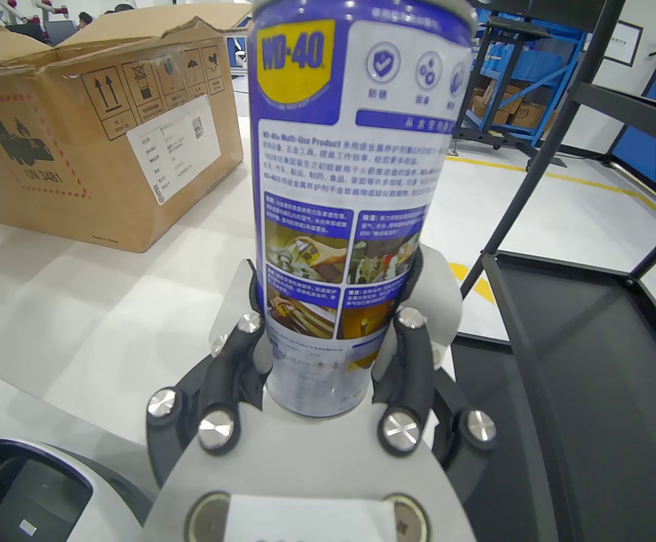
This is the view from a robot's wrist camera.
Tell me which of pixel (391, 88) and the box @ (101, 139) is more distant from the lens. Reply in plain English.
The box @ (101, 139) is the more distant one.
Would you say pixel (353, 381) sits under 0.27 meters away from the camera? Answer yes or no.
Yes.
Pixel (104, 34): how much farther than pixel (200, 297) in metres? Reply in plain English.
Close to 0.106 meters.
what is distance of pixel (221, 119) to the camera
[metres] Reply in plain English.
About 0.320 meters from the camera.
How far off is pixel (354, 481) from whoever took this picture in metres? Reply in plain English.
0.052 meters.
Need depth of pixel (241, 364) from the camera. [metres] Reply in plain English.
Depth: 0.079 meters.
